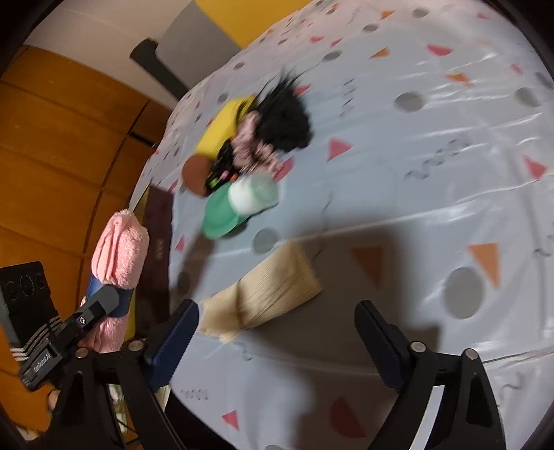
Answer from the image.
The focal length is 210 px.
The surface at x=224, y=88 appears at a camera distance of 42 centimeters.
The distance from the surface at x=364, y=333 to the surface at x=242, y=413 is 15 centimeters.
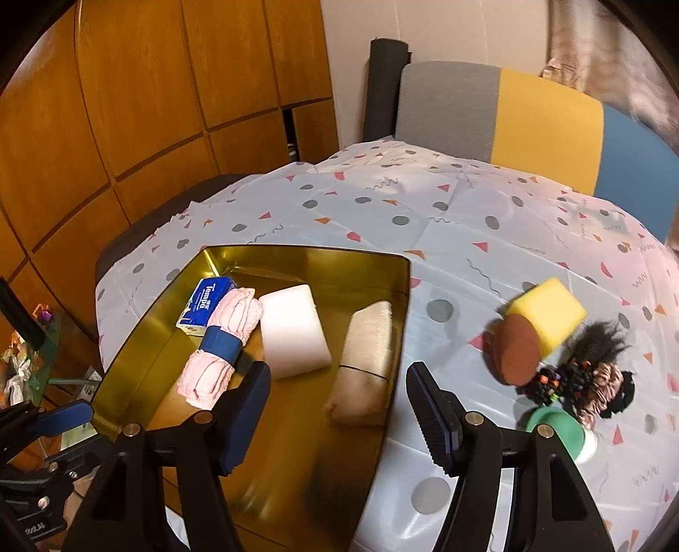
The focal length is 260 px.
The surface at x=454, y=452 appears at a camera distance of 6 centimeters.
The distance from the surface at x=245, y=239 to the surface at x=525, y=201 is 57 centimeters.
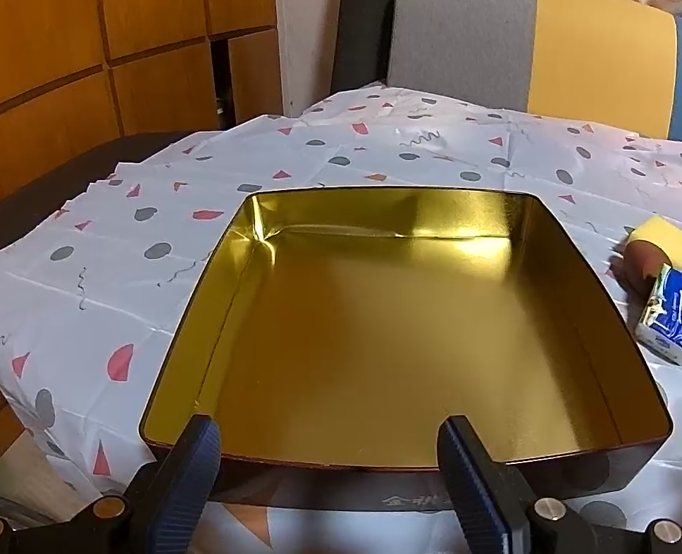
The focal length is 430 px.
The surface at x=149, y=383 appears at a camera distance of 27 centimeters.
The distance from the surface at x=27, y=301 to the surface at x=299, y=127 is 50 centimeters.
